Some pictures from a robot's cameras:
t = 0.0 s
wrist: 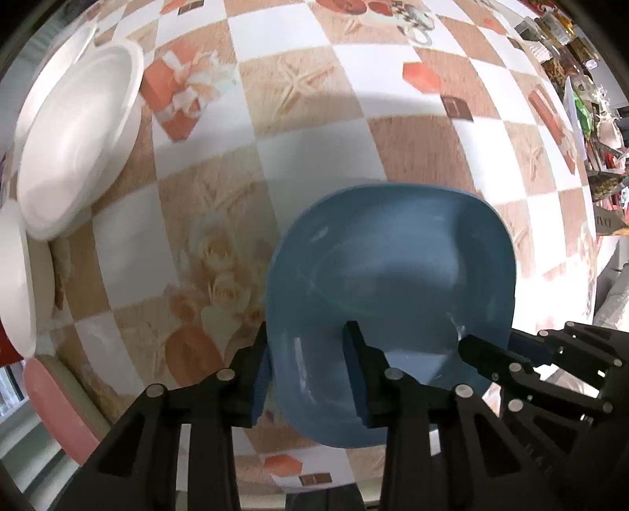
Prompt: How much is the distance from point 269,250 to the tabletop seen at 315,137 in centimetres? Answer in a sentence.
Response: It's about 6 cm.

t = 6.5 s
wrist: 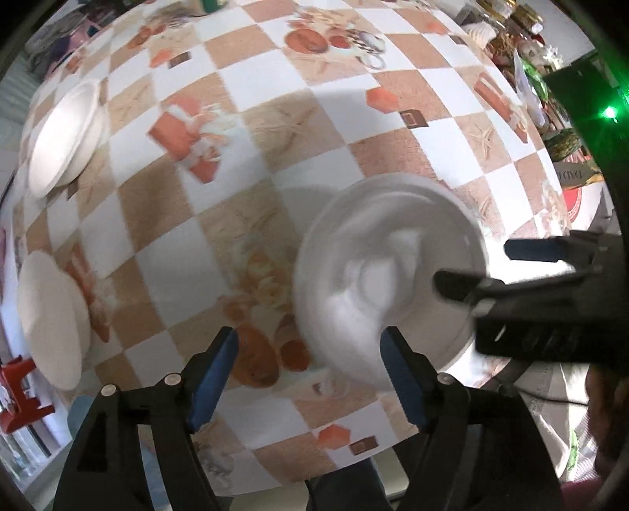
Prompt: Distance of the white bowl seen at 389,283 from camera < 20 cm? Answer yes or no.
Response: yes

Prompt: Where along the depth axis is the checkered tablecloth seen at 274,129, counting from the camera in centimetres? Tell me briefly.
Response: About 15 cm from the camera.

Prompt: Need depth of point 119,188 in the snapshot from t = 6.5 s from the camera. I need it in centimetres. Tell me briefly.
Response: 14 cm.

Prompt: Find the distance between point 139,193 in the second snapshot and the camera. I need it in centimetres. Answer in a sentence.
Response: Its depth is about 14 cm.

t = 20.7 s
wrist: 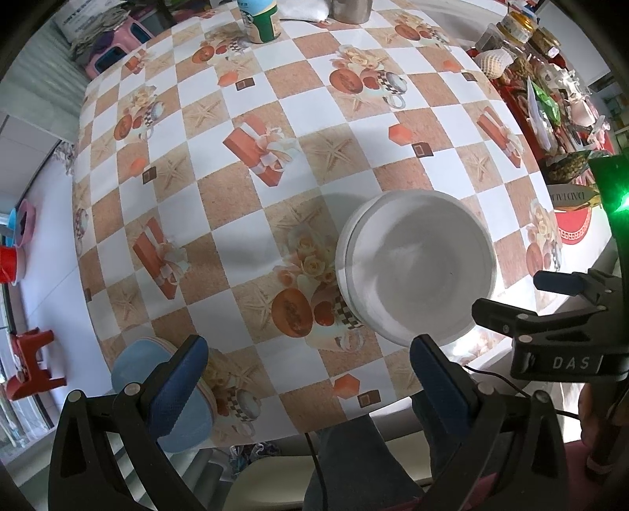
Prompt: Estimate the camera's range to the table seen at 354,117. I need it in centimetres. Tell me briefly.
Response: Approximately 23 cm.

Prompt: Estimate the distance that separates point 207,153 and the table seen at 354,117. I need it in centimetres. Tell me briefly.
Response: Straight line: 17 cm.

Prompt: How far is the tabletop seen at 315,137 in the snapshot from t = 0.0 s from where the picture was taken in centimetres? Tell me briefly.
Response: Approximately 12 cm.

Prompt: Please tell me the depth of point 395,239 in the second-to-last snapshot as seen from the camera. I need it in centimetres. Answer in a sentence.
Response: It's 15 cm away.

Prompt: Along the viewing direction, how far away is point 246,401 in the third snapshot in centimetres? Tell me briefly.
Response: 23 cm or so.

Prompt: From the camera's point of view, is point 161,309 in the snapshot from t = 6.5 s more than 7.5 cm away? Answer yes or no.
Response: yes

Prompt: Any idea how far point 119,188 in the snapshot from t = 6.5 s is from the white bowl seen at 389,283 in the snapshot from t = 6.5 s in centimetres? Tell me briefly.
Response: ~22 cm

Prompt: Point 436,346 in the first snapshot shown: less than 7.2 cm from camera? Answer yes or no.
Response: no

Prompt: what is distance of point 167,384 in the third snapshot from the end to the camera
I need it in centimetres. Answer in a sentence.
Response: That's 12 cm.

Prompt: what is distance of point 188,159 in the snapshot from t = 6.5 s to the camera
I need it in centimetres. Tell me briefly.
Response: Close to 15 cm.

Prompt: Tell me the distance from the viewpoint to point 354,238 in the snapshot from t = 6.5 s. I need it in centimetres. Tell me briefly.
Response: Roughly 14 cm from the viewpoint.

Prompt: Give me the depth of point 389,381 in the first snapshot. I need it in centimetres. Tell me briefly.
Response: Looks like 7 cm.

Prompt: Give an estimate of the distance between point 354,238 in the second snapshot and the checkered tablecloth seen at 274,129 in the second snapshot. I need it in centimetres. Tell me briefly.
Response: 9 cm

